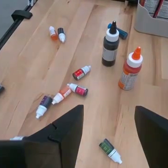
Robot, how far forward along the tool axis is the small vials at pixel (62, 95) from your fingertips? The small vials at pixel (62, 95) is 197 mm ahead.
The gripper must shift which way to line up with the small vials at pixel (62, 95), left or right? That's left.
